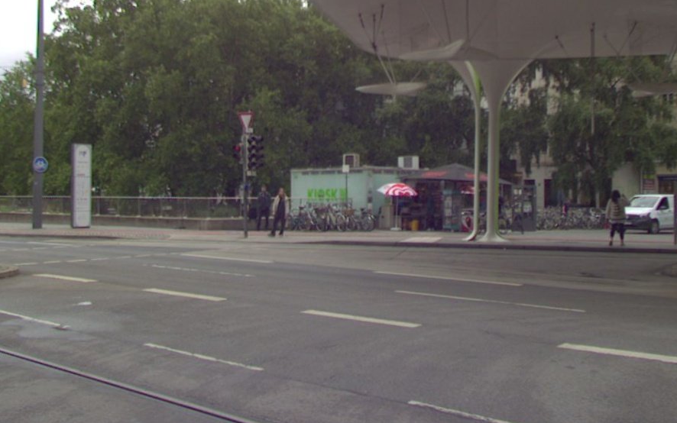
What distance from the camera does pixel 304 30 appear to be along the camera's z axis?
64.8 meters

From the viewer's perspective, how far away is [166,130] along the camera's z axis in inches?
3004

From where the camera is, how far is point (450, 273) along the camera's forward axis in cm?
1549

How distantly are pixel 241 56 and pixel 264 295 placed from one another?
63.0 meters

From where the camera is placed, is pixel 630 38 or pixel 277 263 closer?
pixel 277 263

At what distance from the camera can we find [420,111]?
190ft

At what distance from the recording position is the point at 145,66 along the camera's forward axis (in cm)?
6856

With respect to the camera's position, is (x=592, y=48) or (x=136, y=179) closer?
(x=592, y=48)

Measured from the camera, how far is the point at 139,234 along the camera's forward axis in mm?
27438

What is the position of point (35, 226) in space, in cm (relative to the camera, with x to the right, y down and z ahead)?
(-1226, 57, 3053)

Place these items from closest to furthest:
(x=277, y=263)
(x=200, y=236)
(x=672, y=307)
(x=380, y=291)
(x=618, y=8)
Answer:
(x=672, y=307)
(x=380, y=291)
(x=277, y=263)
(x=618, y=8)
(x=200, y=236)

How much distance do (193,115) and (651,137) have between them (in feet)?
125

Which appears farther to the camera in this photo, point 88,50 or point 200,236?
point 88,50

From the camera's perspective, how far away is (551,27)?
23194mm

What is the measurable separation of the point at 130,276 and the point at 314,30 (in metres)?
55.2

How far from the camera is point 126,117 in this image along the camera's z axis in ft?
218

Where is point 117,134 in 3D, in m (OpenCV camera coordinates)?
(-20.59, -7.00, 70.01)

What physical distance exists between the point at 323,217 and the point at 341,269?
15.1 meters

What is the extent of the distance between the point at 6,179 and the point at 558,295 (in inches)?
3038

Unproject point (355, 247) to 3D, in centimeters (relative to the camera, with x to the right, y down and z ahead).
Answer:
(51, 106, 2329)

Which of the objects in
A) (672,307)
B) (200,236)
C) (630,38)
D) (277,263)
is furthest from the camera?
(200,236)

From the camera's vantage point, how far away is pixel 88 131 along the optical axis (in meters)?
71.5

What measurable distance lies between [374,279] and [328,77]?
54.1 m
